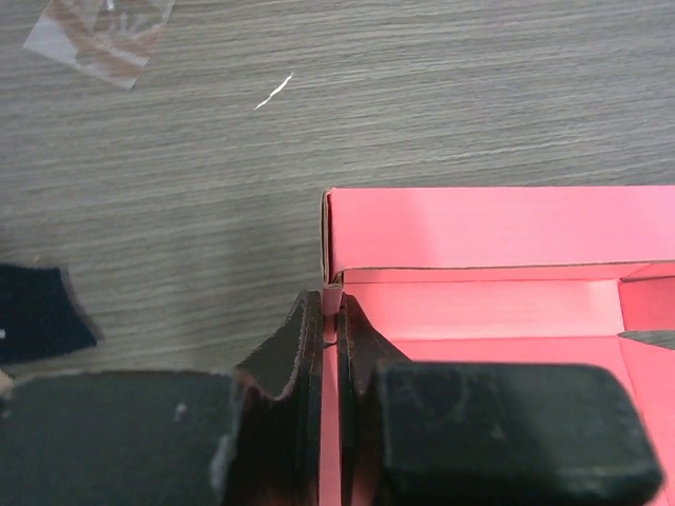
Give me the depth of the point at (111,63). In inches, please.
I'd say 7.7 inches.

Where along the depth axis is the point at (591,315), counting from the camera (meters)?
That's 0.166 meters.

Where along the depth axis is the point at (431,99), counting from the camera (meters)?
0.197 meters, roughly.

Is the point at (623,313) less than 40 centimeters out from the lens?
yes

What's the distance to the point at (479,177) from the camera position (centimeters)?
Maybe 19.1 centimeters.

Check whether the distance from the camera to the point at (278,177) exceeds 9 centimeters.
yes

